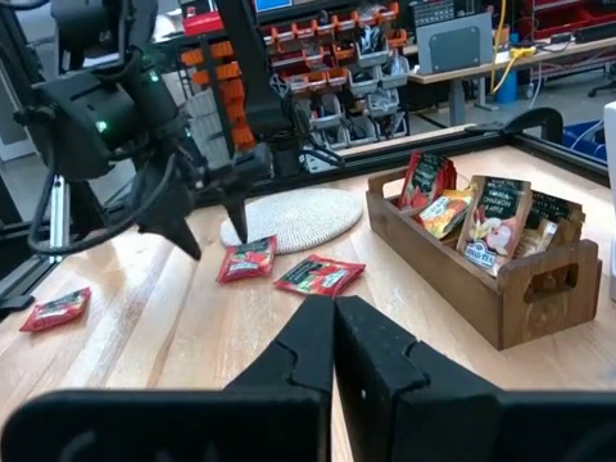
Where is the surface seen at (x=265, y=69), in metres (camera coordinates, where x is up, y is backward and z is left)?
(0.230, -0.594, 0.062)

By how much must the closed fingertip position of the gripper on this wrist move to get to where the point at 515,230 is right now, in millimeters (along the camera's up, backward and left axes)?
(19, -196, -143)

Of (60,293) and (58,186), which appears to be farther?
(58,186)

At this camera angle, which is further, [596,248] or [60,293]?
[60,293]

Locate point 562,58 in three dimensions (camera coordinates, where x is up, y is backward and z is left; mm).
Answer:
(842, -2076, -1240)

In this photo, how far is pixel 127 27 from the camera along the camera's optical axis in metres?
0.324

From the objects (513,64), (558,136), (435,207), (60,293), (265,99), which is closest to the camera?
(435,207)

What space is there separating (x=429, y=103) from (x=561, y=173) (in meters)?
1.834

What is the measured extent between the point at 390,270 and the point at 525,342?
0.478 ft

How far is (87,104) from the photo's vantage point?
1.010ft

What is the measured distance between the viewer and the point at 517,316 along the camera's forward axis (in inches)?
11.64

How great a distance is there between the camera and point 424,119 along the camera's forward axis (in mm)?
2527

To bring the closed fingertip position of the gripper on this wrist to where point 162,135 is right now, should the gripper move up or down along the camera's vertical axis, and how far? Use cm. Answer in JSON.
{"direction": "up", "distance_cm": 10.5}

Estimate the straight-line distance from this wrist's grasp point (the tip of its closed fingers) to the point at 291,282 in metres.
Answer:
0.324

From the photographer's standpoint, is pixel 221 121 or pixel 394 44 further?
pixel 221 121

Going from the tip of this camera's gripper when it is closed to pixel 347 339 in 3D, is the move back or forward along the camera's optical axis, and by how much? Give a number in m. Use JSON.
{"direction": "back", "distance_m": 0.025}

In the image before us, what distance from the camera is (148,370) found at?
0.344 m

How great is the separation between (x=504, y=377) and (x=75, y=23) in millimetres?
415

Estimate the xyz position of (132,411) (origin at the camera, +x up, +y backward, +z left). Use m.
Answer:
(-0.016, -0.035, 0.015)

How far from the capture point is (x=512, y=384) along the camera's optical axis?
0.896ft

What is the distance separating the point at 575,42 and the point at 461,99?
0.587 m

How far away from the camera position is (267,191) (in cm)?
70.9

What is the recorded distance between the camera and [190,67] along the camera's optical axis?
8.168 ft

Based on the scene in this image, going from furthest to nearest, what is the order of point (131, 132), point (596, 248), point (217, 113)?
point (217, 113) > point (131, 132) > point (596, 248)

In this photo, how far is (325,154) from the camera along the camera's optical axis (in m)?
0.772

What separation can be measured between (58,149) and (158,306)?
190mm

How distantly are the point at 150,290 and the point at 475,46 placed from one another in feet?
6.645
